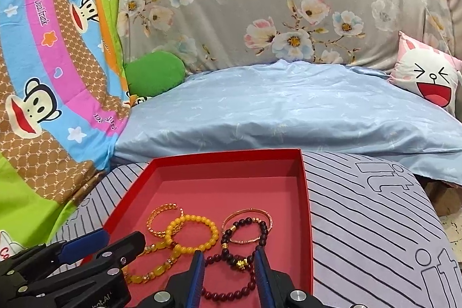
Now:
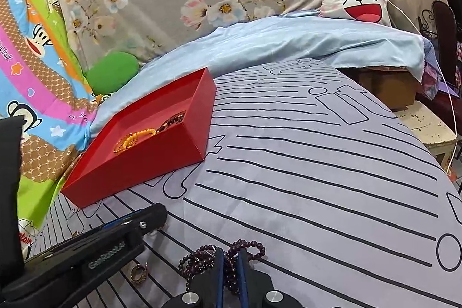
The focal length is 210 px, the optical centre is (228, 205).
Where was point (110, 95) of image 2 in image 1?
[146, 99]
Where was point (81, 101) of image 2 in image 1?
[112, 100]
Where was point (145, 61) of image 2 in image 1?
[193, 71]
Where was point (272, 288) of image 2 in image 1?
on the gripper
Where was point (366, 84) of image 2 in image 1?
[428, 192]
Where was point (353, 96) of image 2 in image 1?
[447, 276]
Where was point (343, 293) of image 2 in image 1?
out of view
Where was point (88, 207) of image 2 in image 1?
out of view
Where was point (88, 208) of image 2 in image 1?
out of view
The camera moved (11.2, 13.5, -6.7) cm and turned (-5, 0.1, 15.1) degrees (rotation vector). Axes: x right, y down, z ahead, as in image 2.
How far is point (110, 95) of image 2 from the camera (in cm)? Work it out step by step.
In image 1: (146, 99)
Lens distortion: too large to triangulate
Estimated depth ≈ 91.1 cm
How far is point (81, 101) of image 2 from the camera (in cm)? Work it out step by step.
In image 1: (112, 100)
Lens distortion: too large to triangulate
Estimated depth ≈ 67.8 cm
